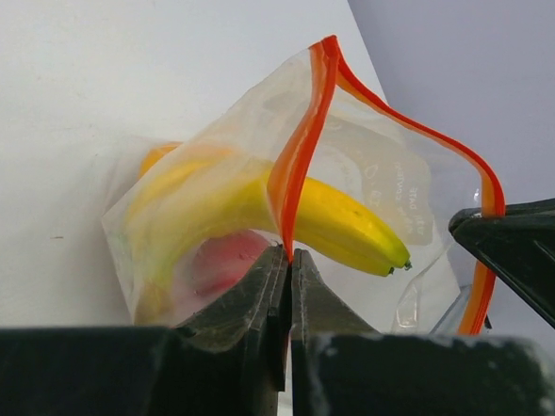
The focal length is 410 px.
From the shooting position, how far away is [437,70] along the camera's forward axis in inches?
27.16

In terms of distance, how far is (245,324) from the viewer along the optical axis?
7.9 centimetres

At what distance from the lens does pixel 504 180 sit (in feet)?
2.17

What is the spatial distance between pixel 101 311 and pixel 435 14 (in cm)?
67.3

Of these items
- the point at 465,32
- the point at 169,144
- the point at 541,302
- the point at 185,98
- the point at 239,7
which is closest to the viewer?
the point at 541,302

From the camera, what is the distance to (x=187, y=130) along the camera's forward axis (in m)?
0.41

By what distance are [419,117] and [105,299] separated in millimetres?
612

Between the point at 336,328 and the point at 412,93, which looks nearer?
the point at 336,328

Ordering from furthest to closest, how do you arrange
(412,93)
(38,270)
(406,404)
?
(412,93), (38,270), (406,404)

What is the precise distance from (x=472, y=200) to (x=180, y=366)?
19.9 cm

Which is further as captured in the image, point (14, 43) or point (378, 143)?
point (14, 43)

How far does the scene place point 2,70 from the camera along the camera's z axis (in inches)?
12.36

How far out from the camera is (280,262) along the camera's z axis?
0.12 meters

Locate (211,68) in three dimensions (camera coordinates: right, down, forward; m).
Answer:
(-0.072, -0.155, 0.460)

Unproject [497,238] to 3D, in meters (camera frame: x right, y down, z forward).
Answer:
(0.107, 0.015, 0.192)

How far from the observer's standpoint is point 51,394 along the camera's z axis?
0.104 ft

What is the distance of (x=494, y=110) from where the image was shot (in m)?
0.65

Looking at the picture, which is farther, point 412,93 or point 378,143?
point 412,93

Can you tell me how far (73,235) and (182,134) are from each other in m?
0.14

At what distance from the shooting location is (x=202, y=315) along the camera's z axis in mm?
86

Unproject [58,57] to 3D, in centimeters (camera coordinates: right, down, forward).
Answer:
(-17.9, -12.3, 34.6)

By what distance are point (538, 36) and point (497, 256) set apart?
0.56 m

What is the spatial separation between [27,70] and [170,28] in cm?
15.8
